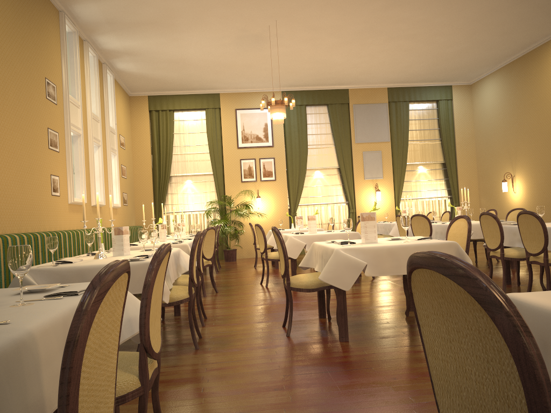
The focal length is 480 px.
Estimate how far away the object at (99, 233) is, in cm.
456.5
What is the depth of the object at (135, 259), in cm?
377.9
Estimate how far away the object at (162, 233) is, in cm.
739.3
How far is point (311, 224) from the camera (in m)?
7.263
